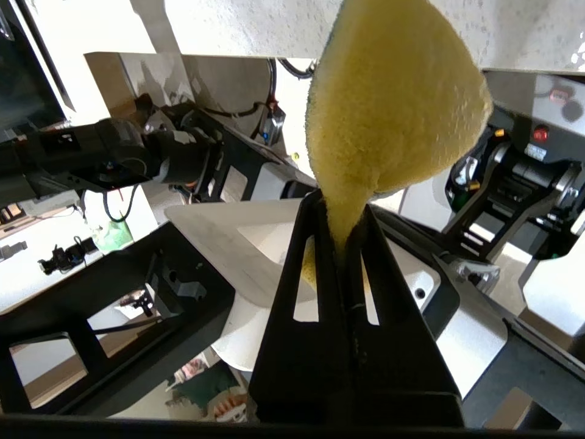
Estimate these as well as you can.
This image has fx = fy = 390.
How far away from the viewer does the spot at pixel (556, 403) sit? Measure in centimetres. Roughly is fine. 34
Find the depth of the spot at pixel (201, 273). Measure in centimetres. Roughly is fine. 27
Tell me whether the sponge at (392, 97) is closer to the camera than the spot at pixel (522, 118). yep
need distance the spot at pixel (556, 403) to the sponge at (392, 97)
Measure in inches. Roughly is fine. 15
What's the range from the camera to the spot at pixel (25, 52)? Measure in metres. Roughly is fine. 1.13
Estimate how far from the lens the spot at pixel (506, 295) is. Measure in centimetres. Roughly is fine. 106
